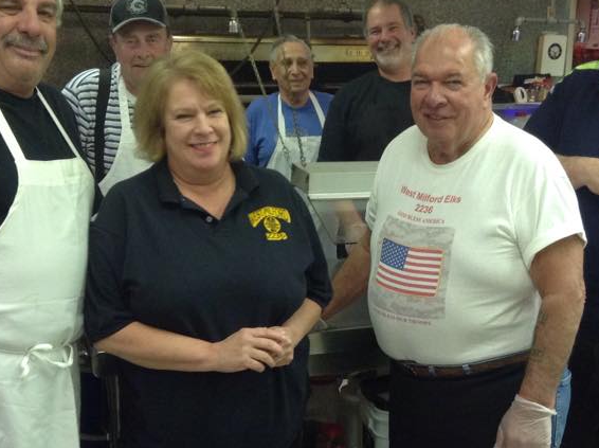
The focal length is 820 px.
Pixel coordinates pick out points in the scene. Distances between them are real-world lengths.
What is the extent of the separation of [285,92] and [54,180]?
1807 mm

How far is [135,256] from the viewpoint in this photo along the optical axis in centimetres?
142

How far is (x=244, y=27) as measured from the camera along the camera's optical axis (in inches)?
167

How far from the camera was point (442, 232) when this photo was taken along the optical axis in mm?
1466

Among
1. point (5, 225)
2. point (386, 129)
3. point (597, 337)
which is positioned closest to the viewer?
point (5, 225)

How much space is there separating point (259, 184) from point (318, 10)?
290 centimetres

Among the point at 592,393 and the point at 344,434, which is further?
the point at 344,434

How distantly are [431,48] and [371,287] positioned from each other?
18.6 inches

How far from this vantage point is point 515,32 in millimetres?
4585

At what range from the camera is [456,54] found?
4.80 ft

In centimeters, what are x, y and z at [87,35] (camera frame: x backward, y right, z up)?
(-406, -103, 92)

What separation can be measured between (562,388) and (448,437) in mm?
271

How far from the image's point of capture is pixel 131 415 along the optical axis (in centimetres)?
151

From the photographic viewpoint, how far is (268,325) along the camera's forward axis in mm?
1485

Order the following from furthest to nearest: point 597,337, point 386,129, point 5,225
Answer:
point 386,129 → point 597,337 → point 5,225

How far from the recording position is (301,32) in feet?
14.0

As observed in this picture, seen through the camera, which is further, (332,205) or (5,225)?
(332,205)

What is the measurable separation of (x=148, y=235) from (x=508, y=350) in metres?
0.68

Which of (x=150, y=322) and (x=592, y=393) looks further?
(x=592, y=393)

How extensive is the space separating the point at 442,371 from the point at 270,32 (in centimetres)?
300

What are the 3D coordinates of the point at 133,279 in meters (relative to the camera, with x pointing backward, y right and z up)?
(-1.41, -0.28, -0.09)

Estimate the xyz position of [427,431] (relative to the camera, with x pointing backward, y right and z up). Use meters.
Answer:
(-1.57, 0.25, -0.40)

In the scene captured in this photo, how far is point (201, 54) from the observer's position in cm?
152
